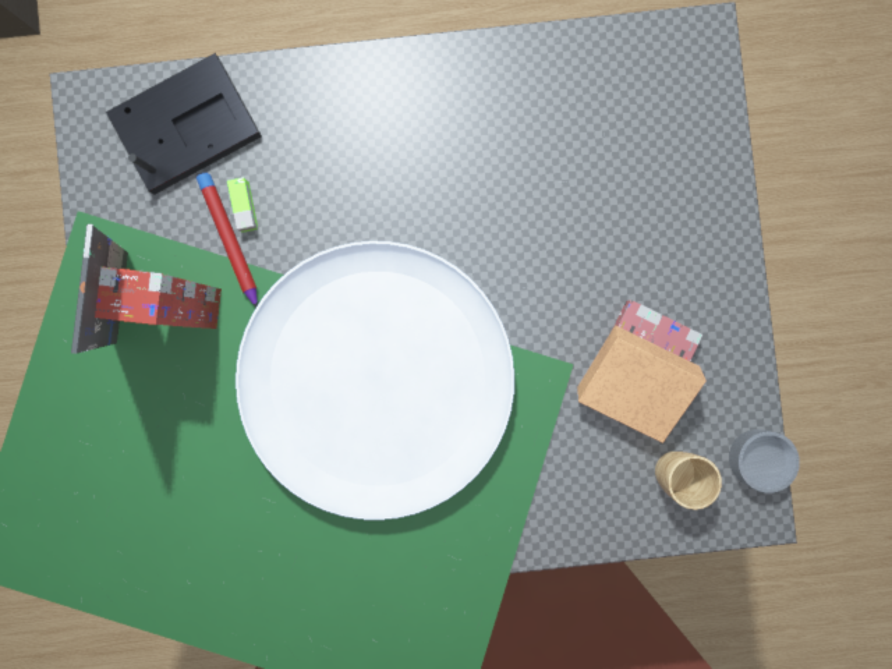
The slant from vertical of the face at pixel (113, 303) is 90°.
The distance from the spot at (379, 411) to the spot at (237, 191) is 270 mm.
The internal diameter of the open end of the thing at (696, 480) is 47 mm.
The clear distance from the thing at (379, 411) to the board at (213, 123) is 146 mm.
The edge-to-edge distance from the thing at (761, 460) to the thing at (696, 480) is 32 mm.
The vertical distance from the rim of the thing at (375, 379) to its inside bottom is 25 mm.
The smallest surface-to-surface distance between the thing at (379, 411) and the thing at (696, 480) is 162 mm.
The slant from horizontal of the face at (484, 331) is 36°.
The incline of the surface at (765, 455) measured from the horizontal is 0°.
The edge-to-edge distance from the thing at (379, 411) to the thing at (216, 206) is 17 mm.
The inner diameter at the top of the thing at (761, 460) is 54 mm.
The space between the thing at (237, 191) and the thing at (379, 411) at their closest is 64 mm.
